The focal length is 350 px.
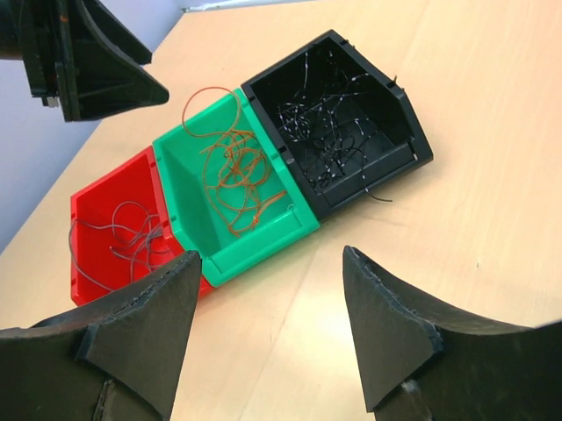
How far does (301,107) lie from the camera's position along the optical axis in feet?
1.374

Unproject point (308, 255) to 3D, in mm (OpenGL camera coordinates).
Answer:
(25, -42, -341)

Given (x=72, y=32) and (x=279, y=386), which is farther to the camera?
(x=279, y=386)

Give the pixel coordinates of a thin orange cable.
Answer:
[232,171]

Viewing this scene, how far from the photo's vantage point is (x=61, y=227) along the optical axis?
525 mm

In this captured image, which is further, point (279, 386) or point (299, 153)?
point (299, 153)

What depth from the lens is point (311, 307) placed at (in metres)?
0.314

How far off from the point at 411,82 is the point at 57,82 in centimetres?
34.8

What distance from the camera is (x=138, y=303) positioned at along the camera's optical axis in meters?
0.089

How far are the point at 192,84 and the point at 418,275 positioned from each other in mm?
474

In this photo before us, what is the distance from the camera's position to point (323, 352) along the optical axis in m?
0.291

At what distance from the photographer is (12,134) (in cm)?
56.9

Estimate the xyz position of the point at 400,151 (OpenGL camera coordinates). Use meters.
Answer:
(0.105, 0.055, -0.309)

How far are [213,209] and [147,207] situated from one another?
0.091 metres

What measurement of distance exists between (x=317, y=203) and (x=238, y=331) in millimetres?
142

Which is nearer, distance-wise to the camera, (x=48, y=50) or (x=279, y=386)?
(x=48, y=50)

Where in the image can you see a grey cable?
[123,232]

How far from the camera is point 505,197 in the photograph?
0.295 meters

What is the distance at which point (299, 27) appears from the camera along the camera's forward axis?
0.541 m
